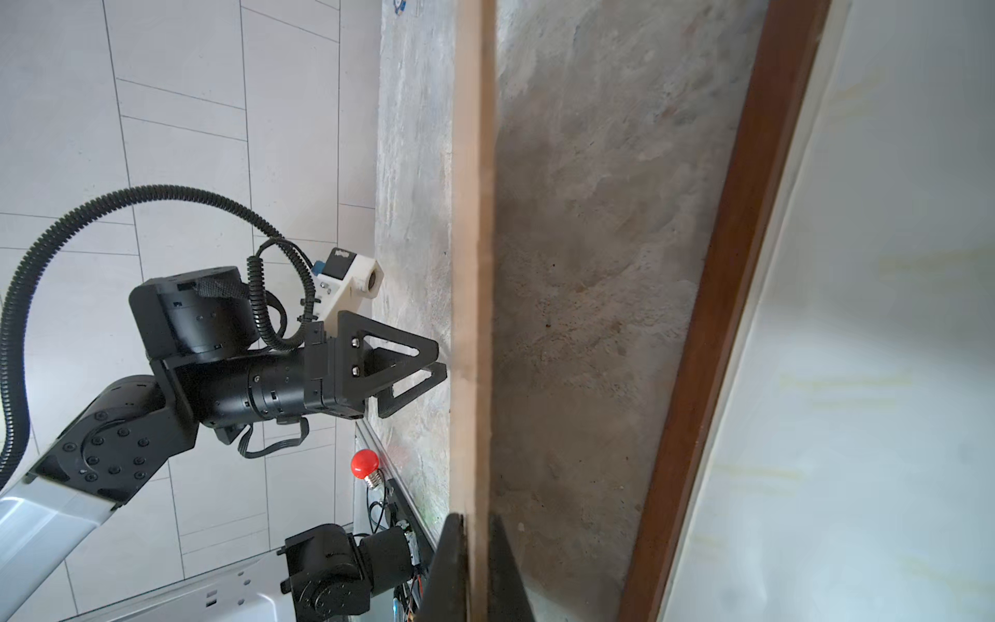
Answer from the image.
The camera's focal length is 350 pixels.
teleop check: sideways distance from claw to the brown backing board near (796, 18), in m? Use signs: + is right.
0.11

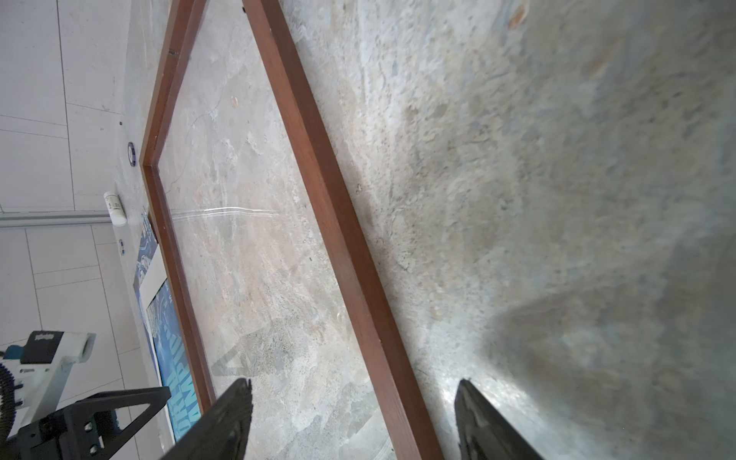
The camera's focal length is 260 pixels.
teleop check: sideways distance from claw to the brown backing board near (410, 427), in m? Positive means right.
0.03

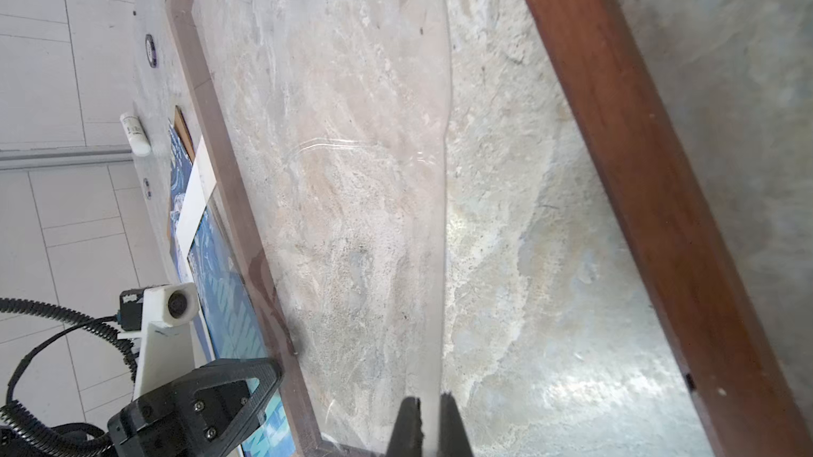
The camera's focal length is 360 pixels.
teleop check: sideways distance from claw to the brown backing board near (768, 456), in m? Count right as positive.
0.08

